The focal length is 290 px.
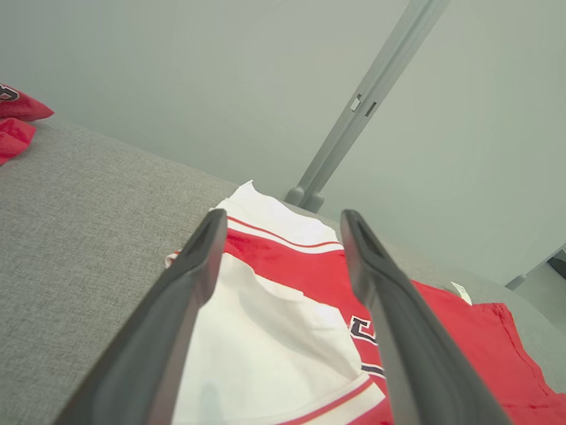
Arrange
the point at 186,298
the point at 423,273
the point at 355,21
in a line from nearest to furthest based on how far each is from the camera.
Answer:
the point at 186,298 → the point at 423,273 → the point at 355,21

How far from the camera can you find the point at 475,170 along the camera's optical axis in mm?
713

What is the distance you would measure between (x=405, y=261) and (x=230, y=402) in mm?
306

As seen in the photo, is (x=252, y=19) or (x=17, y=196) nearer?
(x=17, y=196)

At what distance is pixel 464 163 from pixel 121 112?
2.538ft

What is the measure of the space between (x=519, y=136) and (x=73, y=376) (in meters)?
0.88

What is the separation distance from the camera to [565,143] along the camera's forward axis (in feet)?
2.23

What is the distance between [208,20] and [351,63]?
266 millimetres

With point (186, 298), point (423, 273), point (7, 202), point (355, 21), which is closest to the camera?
point (186, 298)

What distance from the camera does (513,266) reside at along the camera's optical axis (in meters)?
0.97

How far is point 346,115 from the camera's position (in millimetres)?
595

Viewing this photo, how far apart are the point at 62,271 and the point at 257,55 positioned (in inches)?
18.71

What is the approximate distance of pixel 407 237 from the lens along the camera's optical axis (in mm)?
839

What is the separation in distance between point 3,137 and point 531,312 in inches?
28.98

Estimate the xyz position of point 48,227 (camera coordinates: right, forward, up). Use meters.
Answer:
(-0.157, 0.183, -0.010)

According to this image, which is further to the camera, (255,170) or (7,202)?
(255,170)

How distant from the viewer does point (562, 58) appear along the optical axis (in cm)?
54.8

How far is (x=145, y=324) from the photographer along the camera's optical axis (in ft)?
0.21

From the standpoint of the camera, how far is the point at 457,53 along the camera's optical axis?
0.54 meters

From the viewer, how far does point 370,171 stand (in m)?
0.69

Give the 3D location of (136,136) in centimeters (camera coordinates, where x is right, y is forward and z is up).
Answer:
(-30.2, 57.6, 15.8)

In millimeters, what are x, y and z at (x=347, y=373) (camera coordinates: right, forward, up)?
(40, 183, -101)
